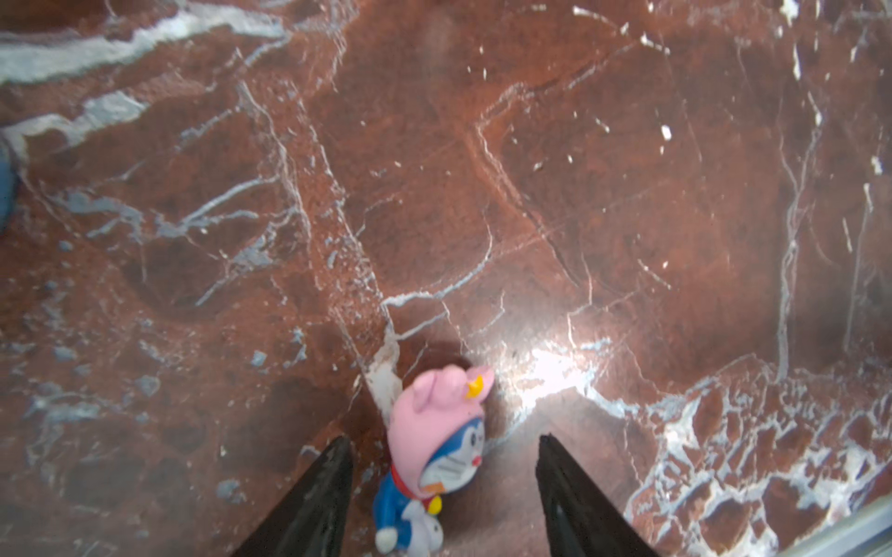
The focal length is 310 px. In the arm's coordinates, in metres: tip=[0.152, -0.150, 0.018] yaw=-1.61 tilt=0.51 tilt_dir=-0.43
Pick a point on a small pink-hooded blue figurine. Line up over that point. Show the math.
Small pink-hooded blue figurine: at (435, 458)
Going straight down, the gripper lands at: (441, 458)
Error right in the image ≈ -0.005 m
Error up in the image ≈ 0.008 m
Image right, in the arm's axes = (cos(yaw), sin(yaw)) = (cos(-1.61), sin(-1.61)) = (-0.039, -0.999)
Image up, in the arm's axes = (-sin(yaw), cos(yaw)) = (0.999, -0.039)
Move = error right · image right + error up · image up = -0.005 · (-0.039, -0.999) + 0.008 · (0.999, -0.039) = (0.008, 0.005) m
Target = tip + move = (0.152, -0.150) + (0.008, 0.005) = (0.160, -0.145) m
Length of the move = √(0.008² + 0.005²) = 0.009 m
Lined up before the move (within 0.02 m)? 0.009 < 0.02, so yes
